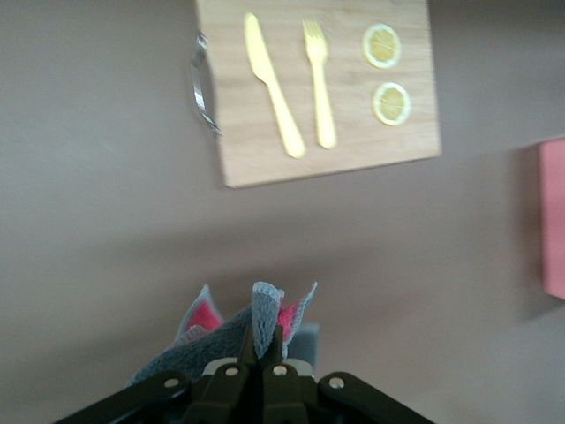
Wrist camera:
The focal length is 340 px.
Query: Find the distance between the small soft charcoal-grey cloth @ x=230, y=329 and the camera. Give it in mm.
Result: Approx. 163 millimeters
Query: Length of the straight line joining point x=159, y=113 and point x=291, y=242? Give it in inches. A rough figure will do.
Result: Approx. 9 inches
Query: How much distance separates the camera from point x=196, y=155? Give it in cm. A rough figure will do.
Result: Approx. 41 centimeters
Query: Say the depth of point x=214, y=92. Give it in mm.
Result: Approx. 406 millimeters
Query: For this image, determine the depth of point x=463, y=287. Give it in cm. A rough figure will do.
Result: Approx. 59 centimeters
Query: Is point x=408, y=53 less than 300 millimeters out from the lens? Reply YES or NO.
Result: NO
